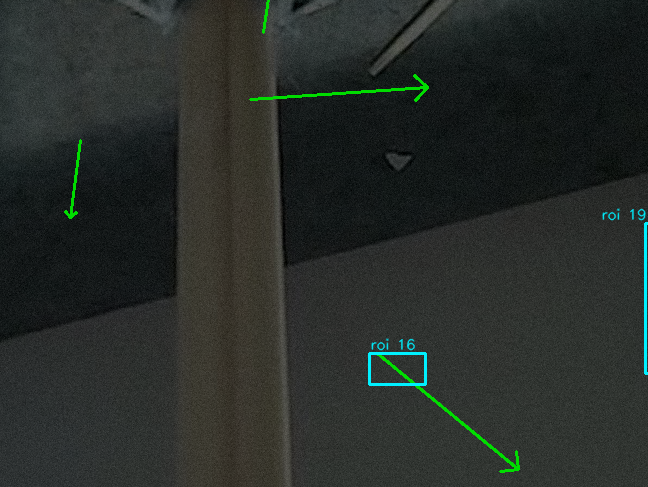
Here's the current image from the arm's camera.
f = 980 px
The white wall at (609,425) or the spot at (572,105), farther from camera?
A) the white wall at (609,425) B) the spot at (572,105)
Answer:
B
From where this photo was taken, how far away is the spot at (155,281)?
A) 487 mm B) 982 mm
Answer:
A
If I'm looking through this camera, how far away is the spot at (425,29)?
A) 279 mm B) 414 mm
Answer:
B
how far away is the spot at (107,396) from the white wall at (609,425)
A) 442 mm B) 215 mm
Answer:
B
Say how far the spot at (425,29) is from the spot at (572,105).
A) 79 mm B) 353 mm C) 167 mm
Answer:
A
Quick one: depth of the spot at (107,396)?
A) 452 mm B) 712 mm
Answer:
A
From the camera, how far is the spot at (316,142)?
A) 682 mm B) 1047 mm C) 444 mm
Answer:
C
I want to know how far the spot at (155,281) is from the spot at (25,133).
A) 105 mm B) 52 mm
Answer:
A
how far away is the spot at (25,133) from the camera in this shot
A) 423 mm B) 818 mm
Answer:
A
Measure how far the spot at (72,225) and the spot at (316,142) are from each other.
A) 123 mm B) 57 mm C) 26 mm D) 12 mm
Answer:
A
